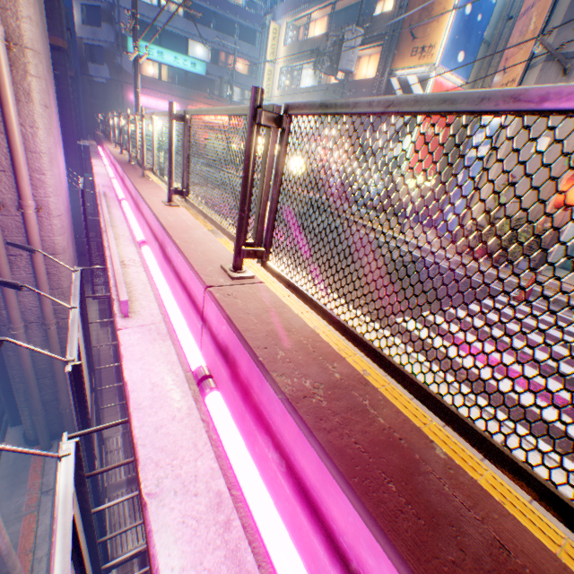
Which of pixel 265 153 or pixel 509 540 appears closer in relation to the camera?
pixel 509 540

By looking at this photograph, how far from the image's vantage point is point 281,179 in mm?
2076

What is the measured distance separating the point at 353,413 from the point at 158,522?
1.11 m

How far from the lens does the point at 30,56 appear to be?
4.73 m

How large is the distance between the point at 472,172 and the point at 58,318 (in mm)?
13783

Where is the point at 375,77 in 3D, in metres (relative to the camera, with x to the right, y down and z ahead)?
(4.98, -11.80, 16.17)

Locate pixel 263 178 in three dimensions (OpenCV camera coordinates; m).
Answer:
(-0.18, -0.85, 2.23)

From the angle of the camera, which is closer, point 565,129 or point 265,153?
point 265,153

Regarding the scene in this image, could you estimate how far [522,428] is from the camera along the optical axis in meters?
3.07

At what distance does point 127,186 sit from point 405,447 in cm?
677

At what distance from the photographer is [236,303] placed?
75.9 inches

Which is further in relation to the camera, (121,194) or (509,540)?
(121,194)

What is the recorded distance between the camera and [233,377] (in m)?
1.72

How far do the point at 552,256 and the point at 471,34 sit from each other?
11587 mm

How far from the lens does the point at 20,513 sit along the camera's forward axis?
6285mm

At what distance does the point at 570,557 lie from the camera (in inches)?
71.2

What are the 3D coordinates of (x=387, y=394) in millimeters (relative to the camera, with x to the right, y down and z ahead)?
(999, 1071, 2867)

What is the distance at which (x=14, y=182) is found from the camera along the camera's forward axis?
17.3 ft

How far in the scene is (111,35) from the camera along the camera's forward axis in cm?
2744

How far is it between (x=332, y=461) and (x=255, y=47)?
44171 mm

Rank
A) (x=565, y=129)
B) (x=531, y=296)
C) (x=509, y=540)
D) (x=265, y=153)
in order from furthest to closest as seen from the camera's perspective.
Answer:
(x=565, y=129) → (x=531, y=296) → (x=265, y=153) → (x=509, y=540)

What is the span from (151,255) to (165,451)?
1934 mm

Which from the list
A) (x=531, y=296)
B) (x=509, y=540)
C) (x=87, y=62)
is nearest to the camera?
(x=509, y=540)
